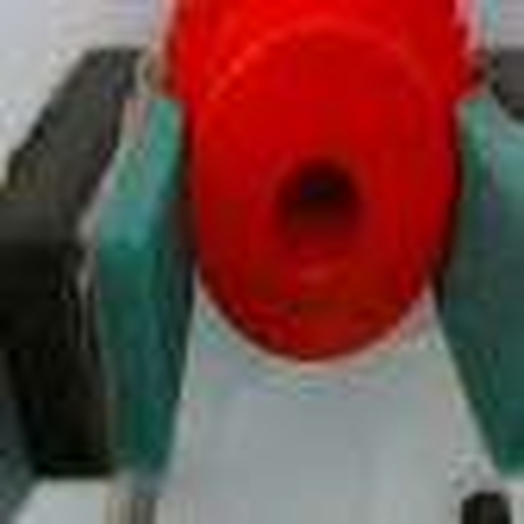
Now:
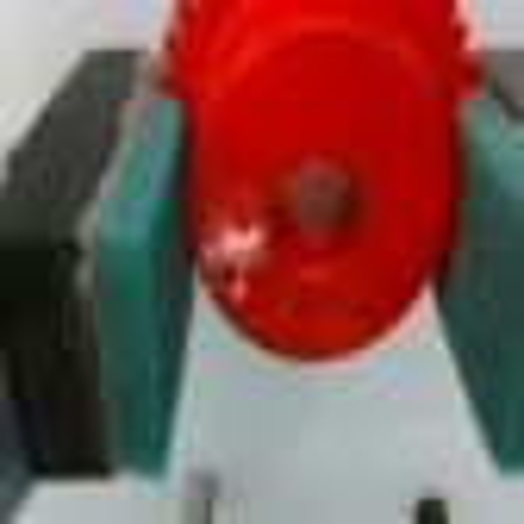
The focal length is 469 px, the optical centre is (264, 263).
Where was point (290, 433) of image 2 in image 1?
[195, 454]
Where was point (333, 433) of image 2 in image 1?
[239, 460]
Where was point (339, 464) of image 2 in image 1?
[249, 491]
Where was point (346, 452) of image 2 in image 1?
[254, 480]
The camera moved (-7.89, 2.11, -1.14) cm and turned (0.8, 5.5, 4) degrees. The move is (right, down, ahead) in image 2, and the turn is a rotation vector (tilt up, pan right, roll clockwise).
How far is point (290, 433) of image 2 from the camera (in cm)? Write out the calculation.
In image 1: (195, 454)
Lens distortion: too large to triangulate
Depth by eye ≈ 28.8 cm
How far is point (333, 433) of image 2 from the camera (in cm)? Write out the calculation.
In image 1: (239, 460)
Lens distortion: too large to triangulate
Depth by eye ≈ 29.0 cm
